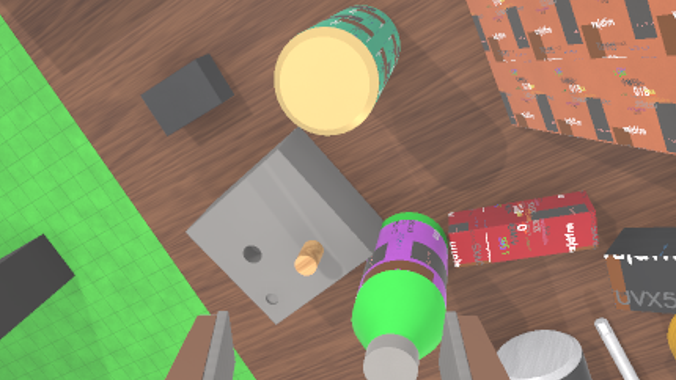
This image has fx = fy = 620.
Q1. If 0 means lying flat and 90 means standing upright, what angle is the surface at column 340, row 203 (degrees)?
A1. 90

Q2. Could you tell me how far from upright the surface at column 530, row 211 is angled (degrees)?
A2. 0

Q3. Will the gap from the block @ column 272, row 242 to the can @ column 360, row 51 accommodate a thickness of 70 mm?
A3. No

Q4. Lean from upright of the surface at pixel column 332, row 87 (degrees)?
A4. 90

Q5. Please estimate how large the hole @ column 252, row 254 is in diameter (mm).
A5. 14

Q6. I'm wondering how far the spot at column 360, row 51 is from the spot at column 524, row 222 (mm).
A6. 183

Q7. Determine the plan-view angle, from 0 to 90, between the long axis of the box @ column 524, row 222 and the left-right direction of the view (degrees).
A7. 14

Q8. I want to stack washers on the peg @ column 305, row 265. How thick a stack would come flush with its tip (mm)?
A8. 24

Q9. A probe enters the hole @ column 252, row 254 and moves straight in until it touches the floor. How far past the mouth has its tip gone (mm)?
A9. 17

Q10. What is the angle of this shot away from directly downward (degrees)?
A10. 23

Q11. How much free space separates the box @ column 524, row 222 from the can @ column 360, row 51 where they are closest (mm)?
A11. 109

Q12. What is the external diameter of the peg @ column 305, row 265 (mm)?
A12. 15

